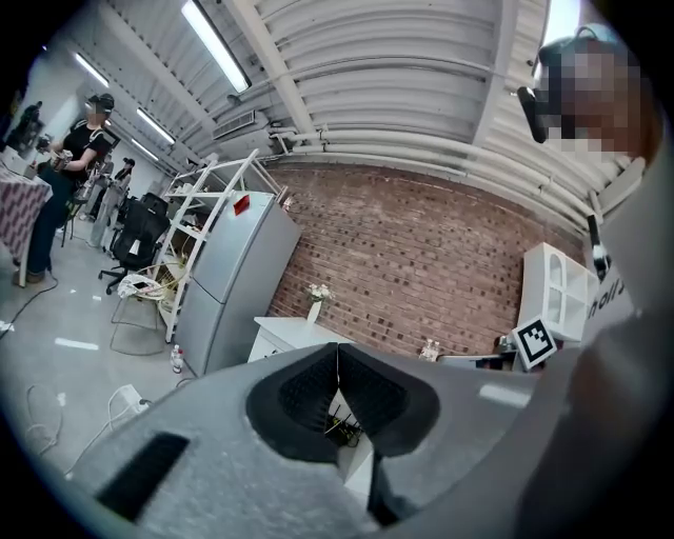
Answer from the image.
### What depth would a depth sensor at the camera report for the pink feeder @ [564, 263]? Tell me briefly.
This photo doesn't show any pink feeder.

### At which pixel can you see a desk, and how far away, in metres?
[282, 333], 0.8 m

